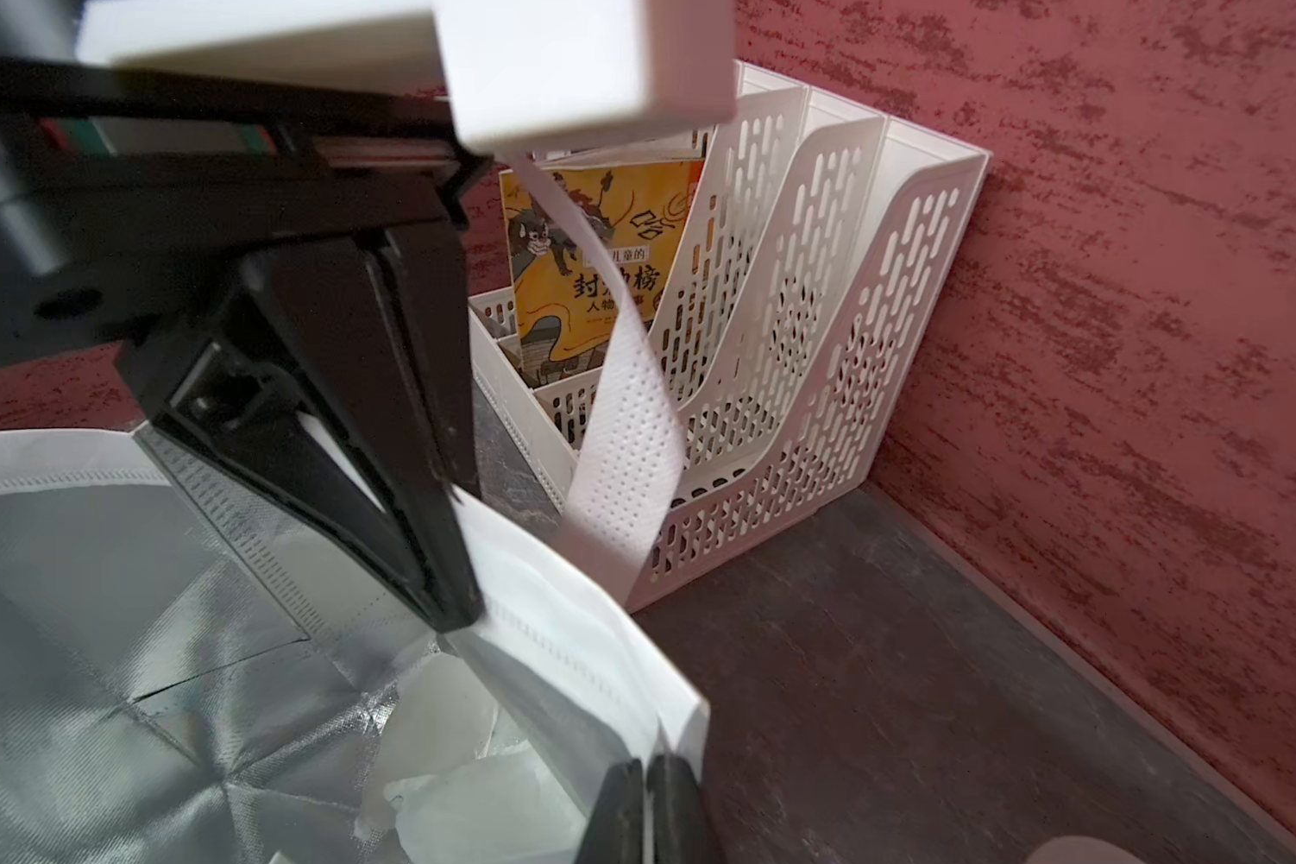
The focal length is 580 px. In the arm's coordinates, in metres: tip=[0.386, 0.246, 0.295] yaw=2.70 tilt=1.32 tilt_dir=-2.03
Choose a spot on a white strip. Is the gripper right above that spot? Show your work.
White strip: pixel (631, 461)
Where the gripper would land: below the picture
Gap right in the picture ≈ -0.003 m
Gap up in the picture ≈ 0.063 m
Picture right, in the arm's axes = (cos(yaw), sin(yaw)) = (cos(2.70), sin(2.70)) = (-0.904, 0.427)
Picture up, in the arm's axes = (-sin(yaw), cos(yaw)) = (-0.427, -0.904)
Move = gap right × picture right + gap up × picture up = -0.003 × (-0.904, 0.427) + 0.063 × (-0.427, -0.904) = (-0.024, -0.058) m
Target = tip + move = (0.386, 0.246) + (-0.024, -0.058) = (0.362, 0.188) m
Length of the move = √((-0.024)² + (-0.058)²) = 0.063 m
Lined up (within 0.02 m)? 0.063 ≥ 0.02, so no
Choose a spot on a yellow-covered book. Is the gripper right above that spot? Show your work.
Yellow-covered book: pixel (631, 198)
Where the gripper would land: below the picture
Gap right in the picture ≈ -0.008 m
Gap up in the picture ≈ 0.422 m
Picture right, in the arm's axes = (cos(yaw), sin(yaw)) = (cos(2.70), sin(2.70)) = (-0.904, 0.427)
Picture up, in the arm's axes = (-sin(yaw), cos(yaw)) = (-0.427, -0.904)
Move = gap right × picture right + gap up × picture up = -0.008 × (-0.904, 0.427) + 0.422 × (-0.427, -0.904) = (-0.173, -0.385) m
Target = tip + move = (0.386, 0.246) + (-0.173, -0.385) = (0.213, -0.139) m
Length of the move = √((-0.173)² + (-0.385)²) = 0.422 m
Lined up (within 0.02 m)? 0.422 ≥ 0.02, so no
